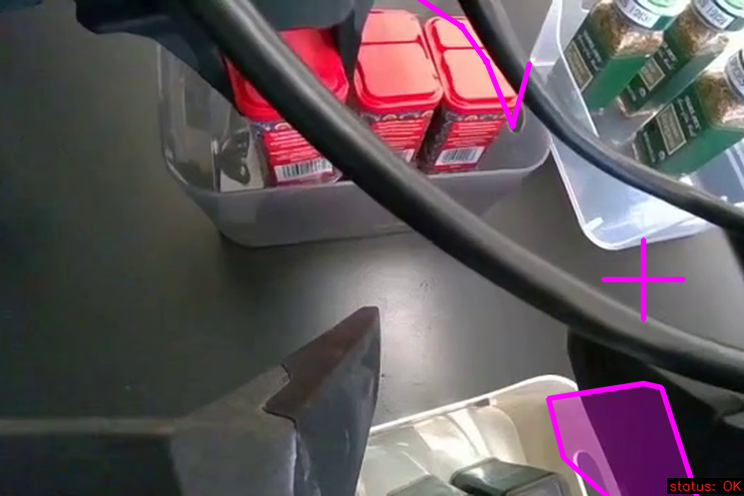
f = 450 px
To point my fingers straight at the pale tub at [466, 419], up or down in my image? down
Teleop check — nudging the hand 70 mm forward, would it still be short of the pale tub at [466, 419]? yep
